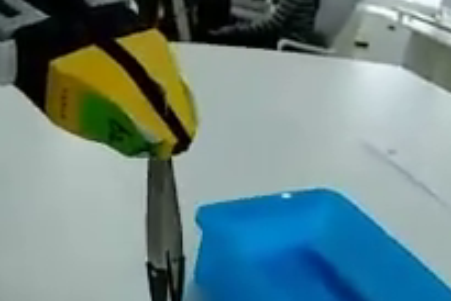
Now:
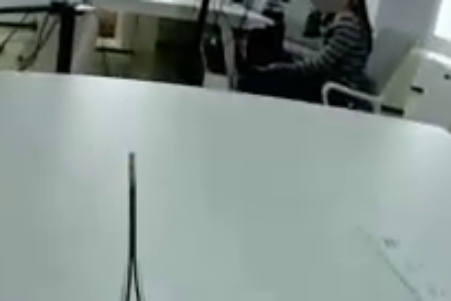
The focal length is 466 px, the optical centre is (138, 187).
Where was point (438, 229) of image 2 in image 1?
[425, 142]
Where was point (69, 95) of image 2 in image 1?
hidden
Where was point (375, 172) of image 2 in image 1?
[358, 101]
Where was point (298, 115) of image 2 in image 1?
[271, 60]
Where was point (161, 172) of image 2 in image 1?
hidden
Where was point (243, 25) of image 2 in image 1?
out of view
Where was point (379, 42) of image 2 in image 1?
out of view
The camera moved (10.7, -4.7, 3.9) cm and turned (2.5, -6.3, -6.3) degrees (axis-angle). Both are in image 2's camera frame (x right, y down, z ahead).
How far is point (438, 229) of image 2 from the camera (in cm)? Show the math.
Match in image 1: (425, 142)
Lens distortion: too large to triangulate
Depth ≈ 51.3 cm
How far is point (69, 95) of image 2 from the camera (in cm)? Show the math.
Match in image 1: hidden, so can't triangulate
Depth ≈ 71.0 cm
